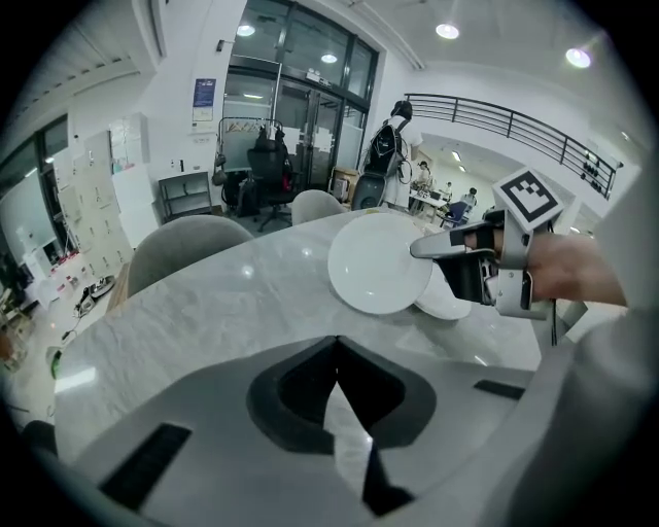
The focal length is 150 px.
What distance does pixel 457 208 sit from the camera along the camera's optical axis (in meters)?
2.518

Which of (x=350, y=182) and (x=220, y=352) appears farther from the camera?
(x=350, y=182)

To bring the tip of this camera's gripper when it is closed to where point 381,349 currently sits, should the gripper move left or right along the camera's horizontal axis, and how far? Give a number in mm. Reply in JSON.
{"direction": "right", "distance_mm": 53}

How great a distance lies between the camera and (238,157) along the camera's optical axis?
2142mm

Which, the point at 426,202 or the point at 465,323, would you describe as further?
the point at 426,202

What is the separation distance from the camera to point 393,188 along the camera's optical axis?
125.5cm

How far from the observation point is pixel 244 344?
151mm

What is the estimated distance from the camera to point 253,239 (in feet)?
1.087

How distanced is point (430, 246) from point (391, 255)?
0.193ft

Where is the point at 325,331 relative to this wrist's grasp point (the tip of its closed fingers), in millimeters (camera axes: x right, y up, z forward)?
(-16, -35, 74)

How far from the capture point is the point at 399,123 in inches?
39.94

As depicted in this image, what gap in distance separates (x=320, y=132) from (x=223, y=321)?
4.034 m

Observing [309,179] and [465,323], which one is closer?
[465,323]

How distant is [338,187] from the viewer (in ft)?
11.067

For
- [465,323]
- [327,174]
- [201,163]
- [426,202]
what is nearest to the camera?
[465,323]

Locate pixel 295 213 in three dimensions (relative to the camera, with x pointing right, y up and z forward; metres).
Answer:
(-0.116, 0.150, 0.467)

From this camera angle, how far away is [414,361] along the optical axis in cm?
16.0

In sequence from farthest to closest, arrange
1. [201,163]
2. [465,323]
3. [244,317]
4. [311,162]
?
[311,162] > [201,163] > [465,323] > [244,317]

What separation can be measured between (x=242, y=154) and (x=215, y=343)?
313.1 centimetres

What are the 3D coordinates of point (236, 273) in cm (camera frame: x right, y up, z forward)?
(-16.2, -2.0, 23.7)

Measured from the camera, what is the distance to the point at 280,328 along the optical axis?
177 millimetres

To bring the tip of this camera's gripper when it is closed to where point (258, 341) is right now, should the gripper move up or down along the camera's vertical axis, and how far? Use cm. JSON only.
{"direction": "down", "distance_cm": 4.0}

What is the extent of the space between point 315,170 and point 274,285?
381.4 cm

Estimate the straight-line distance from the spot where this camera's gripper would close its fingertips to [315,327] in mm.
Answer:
87

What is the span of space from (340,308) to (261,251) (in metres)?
0.194

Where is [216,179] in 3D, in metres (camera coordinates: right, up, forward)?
(-1.768, 1.256, 1.891)

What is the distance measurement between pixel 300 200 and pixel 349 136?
418.8cm
